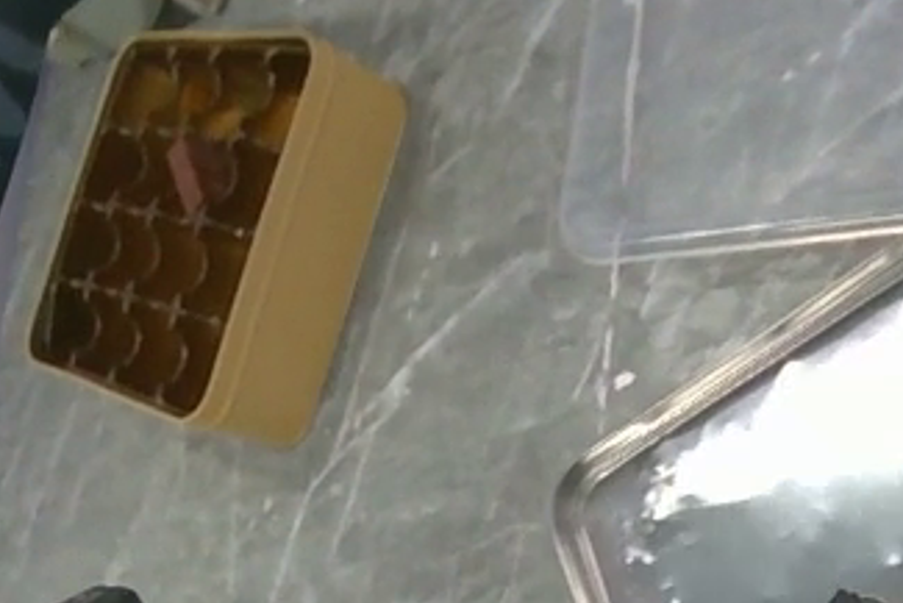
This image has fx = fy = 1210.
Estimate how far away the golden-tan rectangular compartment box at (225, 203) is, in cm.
54.9
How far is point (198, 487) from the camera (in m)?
0.609
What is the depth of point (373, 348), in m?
0.541
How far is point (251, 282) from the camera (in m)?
0.518
